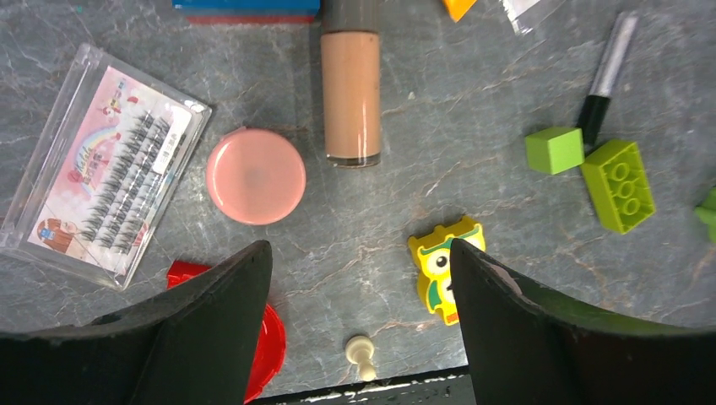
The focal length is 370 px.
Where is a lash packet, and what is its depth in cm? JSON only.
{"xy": [125, 124], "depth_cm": 19.4}
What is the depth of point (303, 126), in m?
0.22
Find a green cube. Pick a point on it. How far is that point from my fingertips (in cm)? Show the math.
Where the fingertips would meet: at (358, 249), depth ≈ 14.9 cm
Green cube: at (555, 147), depth ≈ 23.6 cm
Forward = object depth - fingertip depth = 23.6 - 14.9 = 8.7 cm
Right of the fingertips ≈ 12.7 cm
Down from the fingertips ≈ -5.5 cm
Total distance = √(forward² + right² + down²) = √(8.7² + 12.7² + (-5.5)²) = 16.3 cm
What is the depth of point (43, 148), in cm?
18.8
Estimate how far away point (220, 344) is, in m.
0.10
